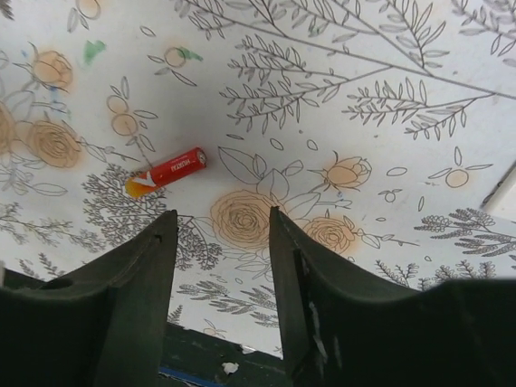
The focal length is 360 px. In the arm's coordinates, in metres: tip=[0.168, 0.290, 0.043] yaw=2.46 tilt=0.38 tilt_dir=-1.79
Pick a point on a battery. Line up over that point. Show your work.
Battery: pixel (191, 161)
Where the gripper would land: (234, 182)
Error right in the picture ≈ -0.019 m
Error up in the picture ≈ 0.013 m
Picture right, in the arm's axes = (cos(yaw), sin(yaw)) = (cos(2.46), sin(2.46)) = (-0.777, 0.630)
Picture up, in the arm's axes = (-sin(yaw), cos(yaw)) = (-0.630, -0.777)
Move = error right · picture right + error up · picture up = -0.019 · (-0.777, 0.630) + 0.013 · (-0.630, -0.777) = (0.007, -0.022) m
Target = tip + move = (0.168, 0.290) + (0.007, -0.022) = (0.175, 0.268) m
Length of the move = √(0.007² + (-0.022)²) = 0.023 m
Lined up before moving (within 0.02 m)? 0.023 ≥ 0.02, so no
